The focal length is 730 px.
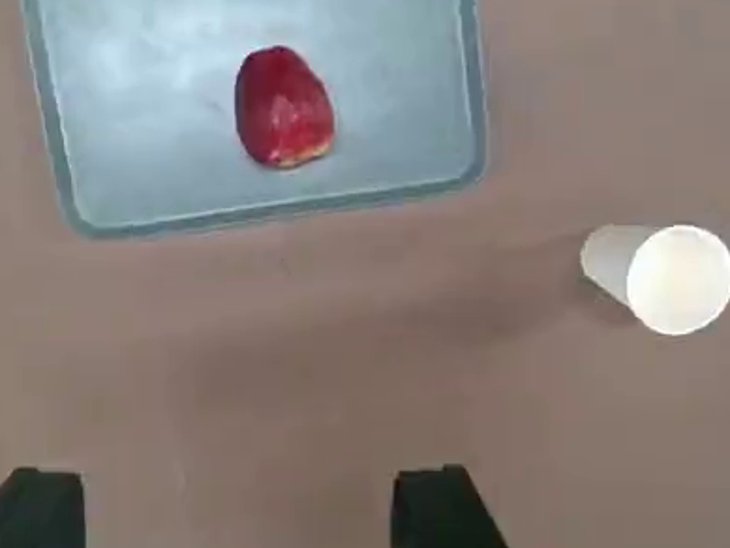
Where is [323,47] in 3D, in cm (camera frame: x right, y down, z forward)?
(-3.3, -17.9, 57.0)

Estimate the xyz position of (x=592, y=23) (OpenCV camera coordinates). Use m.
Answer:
(0.181, -0.202, 0.597)

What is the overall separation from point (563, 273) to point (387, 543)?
0.939 ft

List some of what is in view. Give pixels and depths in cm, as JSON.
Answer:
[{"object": "gray tray", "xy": [154, 0], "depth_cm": 54.5}, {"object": "red apple", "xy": [284, 111], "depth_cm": 49.7}]

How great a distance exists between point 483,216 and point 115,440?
0.367m

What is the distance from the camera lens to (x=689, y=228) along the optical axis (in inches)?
20.95

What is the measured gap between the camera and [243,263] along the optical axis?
0.597m

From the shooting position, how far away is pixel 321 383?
0.627 meters

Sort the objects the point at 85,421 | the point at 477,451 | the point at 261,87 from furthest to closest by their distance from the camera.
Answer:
the point at 477,451 → the point at 85,421 → the point at 261,87

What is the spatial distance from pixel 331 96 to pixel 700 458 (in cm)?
46.2

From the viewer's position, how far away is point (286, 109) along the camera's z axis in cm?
49.7

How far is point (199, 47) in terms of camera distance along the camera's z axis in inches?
21.92

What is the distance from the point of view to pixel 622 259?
1.812ft

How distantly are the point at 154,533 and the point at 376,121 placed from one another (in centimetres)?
40.8

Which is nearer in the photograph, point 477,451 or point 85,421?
point 85,421

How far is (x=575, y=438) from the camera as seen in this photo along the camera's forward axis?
66.8 centimetres

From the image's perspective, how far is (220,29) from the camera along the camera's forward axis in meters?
0.556

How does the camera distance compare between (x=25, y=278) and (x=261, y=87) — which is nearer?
(x=261, y=87)
